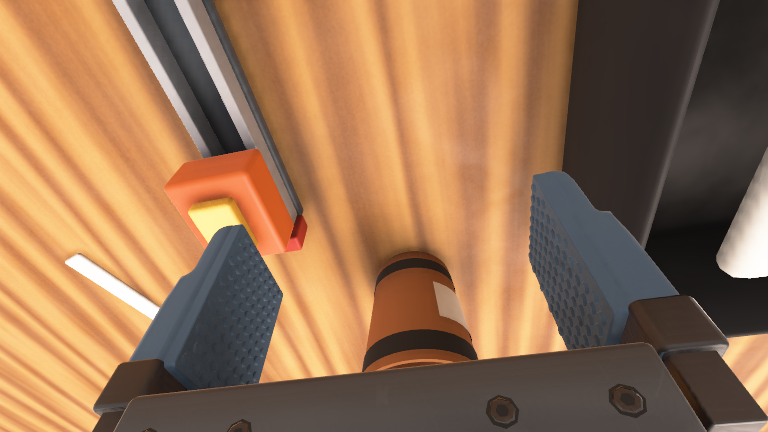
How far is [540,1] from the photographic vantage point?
0.602 feet

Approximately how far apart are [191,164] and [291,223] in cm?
6.1

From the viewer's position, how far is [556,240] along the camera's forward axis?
0.322 feet

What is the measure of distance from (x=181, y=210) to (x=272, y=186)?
4.6cm

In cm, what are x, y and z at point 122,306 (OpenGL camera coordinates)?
(-23.3, -8.1, -33.1)

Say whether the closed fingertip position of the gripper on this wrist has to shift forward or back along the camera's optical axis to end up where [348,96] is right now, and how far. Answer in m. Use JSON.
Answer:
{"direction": "forward", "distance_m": 0.082}

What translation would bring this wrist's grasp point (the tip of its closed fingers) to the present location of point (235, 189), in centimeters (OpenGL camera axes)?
(-7.4, 2.2, -4.6)

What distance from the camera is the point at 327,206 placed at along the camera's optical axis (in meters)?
0.262

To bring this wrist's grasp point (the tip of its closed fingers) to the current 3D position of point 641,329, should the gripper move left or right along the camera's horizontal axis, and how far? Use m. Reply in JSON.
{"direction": "right", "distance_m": 0.045}

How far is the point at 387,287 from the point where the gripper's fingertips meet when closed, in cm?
13.8

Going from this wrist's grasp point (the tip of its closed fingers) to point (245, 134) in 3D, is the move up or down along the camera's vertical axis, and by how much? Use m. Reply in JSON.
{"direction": "up", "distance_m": 0.052}

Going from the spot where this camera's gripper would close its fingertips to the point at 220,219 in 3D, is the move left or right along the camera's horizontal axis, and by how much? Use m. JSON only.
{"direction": "left", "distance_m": 0.081}

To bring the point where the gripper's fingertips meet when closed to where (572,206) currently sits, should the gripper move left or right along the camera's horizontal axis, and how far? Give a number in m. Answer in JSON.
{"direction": "right", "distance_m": 0.047}

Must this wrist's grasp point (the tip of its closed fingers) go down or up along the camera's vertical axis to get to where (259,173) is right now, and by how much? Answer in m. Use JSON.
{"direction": "up", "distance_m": 0.031}

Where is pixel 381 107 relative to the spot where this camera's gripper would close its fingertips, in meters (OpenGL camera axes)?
(-0.004, 0.073, -0.086)

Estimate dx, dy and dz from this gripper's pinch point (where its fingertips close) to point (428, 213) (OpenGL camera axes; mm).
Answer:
(29, 11, -134)

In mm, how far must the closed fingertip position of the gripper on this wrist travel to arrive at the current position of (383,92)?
114

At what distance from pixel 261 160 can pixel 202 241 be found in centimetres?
5.5

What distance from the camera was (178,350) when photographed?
88 millimetres

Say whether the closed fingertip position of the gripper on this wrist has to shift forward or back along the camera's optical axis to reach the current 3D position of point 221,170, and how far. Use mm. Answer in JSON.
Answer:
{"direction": "forward", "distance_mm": 46}
